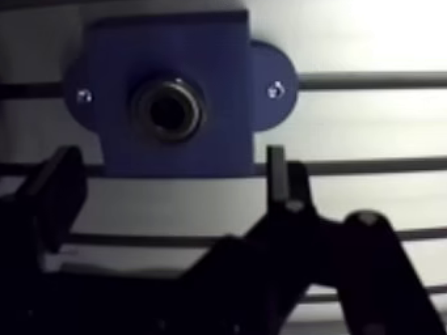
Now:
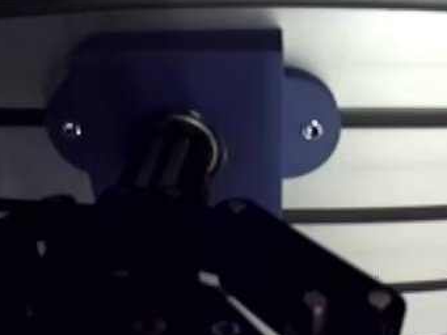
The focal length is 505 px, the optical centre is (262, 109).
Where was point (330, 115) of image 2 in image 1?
[290, 78]
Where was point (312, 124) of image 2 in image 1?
[276, 85]
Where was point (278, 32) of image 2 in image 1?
[246, 12]
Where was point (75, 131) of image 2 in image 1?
[87, 98]
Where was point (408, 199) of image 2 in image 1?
[364, 153]
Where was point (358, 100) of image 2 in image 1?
[314, 66]
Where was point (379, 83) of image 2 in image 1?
[331, 52]
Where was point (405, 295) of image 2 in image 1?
hidden
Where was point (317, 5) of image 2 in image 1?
out of view
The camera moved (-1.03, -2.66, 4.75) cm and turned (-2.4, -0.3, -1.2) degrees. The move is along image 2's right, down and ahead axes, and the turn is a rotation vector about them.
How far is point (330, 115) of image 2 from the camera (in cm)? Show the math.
Match in image 1: (290, 78)
Lens distortion: small
Corrected for the turn = (290, 78) rotated by (2.4, 0.3, 1.2) degrees = (294, 57)
Disparity in y = 57 - 115 = -58 px
Pixels from centre = 57 - 109 = -52 px
Depth = (focal length · move down - pixels from centre · move ahead) / disparity = (505 · (-2.66) - (-52) · 4.75) / (-58) = (-1343.3 - (-247)) / (-58) = -1096.3 / (-58) = 18.9 cm
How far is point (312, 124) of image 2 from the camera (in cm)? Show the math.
Match in image 1: (276, 85)
Lens distortion: small
Corrected for the turn = (276, 85) rotated by (2.4, 0.3, 1.2) degrees = (279, 64)
Disparity in y = 64 - 124 = -60 px
Pixels from centre = 64 - 109 = -45 px
Depth = (focal length · move down - pixels from centre · move ahead) / disparity = (505 · (-2.66) - (-45) · 4.75) / (-60) = (-1343.3 - (-213.75)) / (-60) = -1129.55 / (-60) = 18.8 cm
